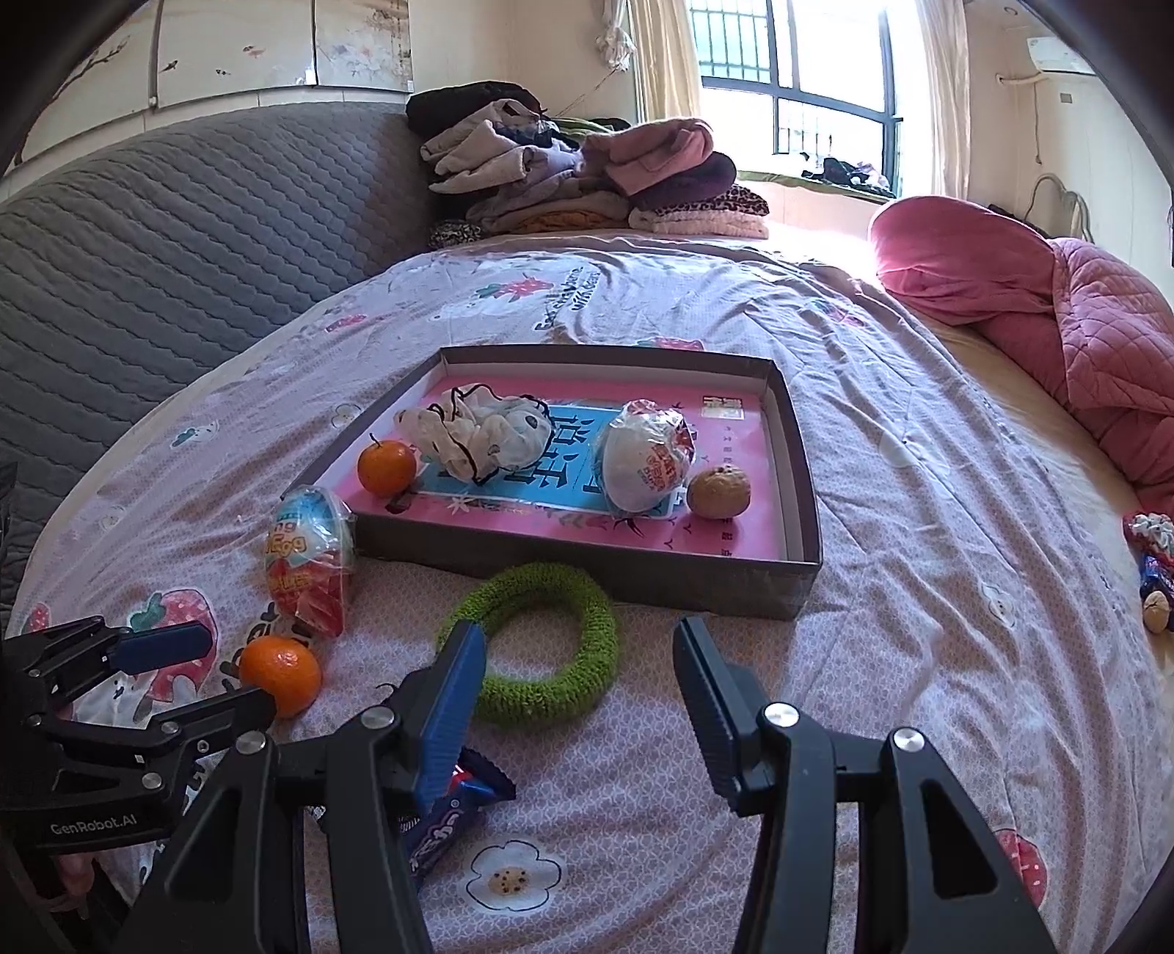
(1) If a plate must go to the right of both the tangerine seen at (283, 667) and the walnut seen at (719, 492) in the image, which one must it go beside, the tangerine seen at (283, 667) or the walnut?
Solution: the walnut
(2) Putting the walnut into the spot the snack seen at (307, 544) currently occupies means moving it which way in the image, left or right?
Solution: left
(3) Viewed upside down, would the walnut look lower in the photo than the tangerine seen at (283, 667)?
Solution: yes
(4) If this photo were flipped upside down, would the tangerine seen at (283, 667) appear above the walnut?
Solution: yes
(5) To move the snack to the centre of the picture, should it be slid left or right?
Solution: right
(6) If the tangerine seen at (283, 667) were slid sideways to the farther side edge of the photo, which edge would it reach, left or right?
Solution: right
